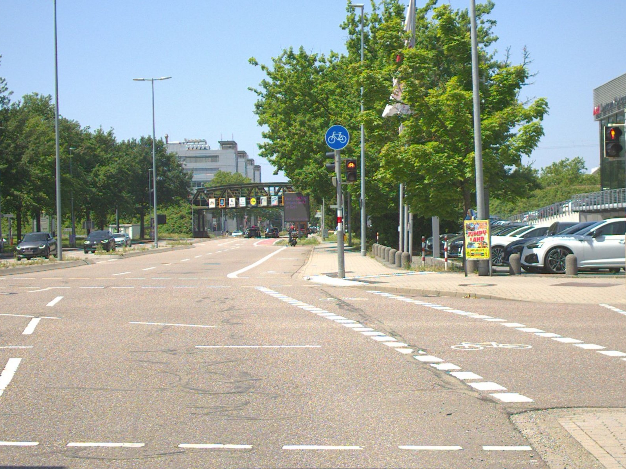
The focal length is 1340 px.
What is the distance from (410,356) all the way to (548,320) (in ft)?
16.4

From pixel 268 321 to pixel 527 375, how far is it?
279 inches

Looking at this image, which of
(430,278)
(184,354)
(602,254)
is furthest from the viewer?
(602,254)

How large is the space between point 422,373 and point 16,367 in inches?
157

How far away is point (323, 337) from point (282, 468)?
26.6 feet

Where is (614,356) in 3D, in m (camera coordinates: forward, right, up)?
(13.87, 3.12, -1.26)

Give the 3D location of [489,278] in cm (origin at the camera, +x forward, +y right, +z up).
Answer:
(2873, 379, -95)

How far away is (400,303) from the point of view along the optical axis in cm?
2279

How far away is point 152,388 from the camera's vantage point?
1151cm

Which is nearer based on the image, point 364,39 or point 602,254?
point 602,254

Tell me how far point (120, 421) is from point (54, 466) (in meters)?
1.75

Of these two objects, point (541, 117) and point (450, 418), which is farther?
point (541, 117)

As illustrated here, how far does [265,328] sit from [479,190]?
17544mm

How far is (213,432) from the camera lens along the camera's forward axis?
30.5ft

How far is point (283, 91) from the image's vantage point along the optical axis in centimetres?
6677

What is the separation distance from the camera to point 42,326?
1808cm

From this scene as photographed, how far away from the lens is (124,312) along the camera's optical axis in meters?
21.1

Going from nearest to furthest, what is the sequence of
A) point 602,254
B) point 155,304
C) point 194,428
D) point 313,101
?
point 194,428 < point 155,304 < point 602,254 < point 313,101

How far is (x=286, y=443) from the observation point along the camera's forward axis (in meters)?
8.78

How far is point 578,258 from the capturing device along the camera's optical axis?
3237 cm

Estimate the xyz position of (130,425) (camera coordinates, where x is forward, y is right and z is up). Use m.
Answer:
(9.52, -1.30, -1.35)

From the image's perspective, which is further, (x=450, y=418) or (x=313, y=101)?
(x=313, y=101)

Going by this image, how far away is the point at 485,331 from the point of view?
1670cm
